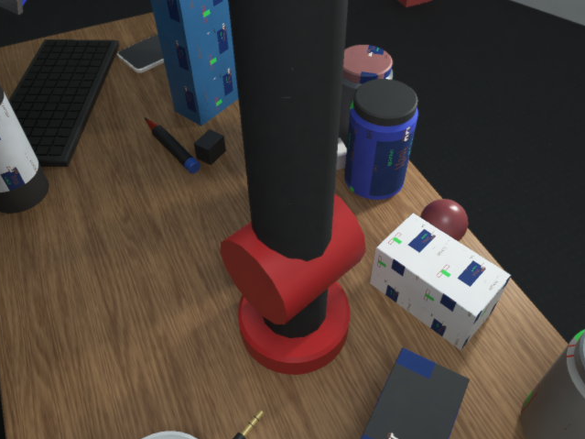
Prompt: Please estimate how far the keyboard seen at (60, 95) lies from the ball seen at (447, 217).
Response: 23.8 inches.

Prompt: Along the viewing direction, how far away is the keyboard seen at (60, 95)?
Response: 33.3 inches.

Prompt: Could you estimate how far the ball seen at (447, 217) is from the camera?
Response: 24.9 inches.

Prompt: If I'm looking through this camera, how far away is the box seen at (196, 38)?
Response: 28.4 inches.

